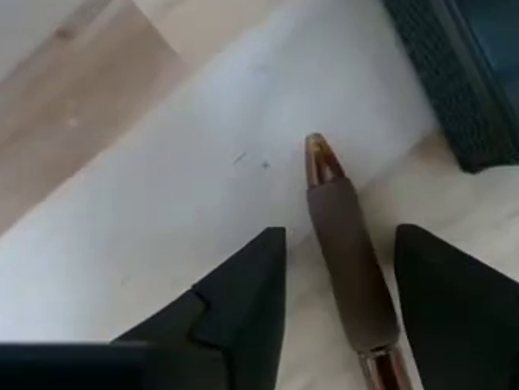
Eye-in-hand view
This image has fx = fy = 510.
<question>how much to move the arm left or right and up or down so it lines up with the dark brown pen near column 333, row 229</question>
<answer>Needs 0.1 inches left and 0.3 inches up to point at the dark brown pen near column 333, row 229.</answer>
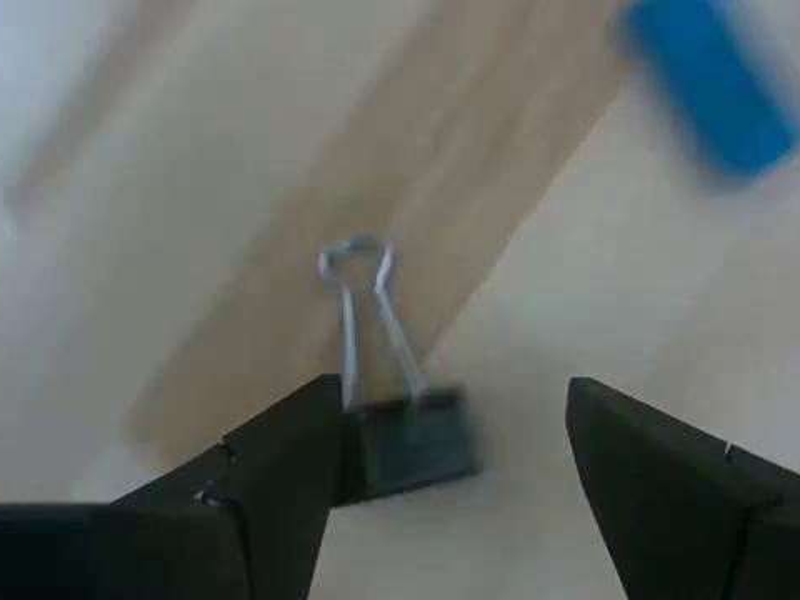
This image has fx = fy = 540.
<question>how much to move the arm left or right and up or down so it lines up with the little black clip near column 412, row 442</question>
<answer>Needs 0.4 inches left and 0.4 inches down to point at the little black clip near column 412, row 442.</answer>
